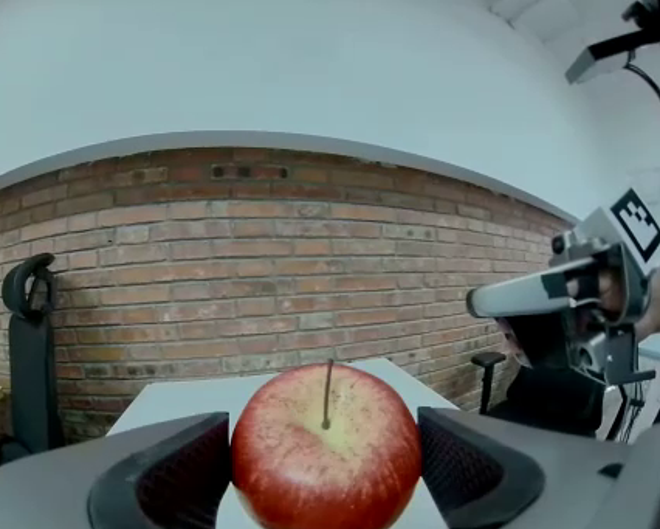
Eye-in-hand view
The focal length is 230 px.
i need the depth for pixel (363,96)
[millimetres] 633 mm
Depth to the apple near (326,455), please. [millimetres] 52 mm
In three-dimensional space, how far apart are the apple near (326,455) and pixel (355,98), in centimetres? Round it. 79 cm
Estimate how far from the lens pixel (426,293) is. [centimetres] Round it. 85 cm
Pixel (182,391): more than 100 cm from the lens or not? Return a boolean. false
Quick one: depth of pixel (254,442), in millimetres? 56 mm
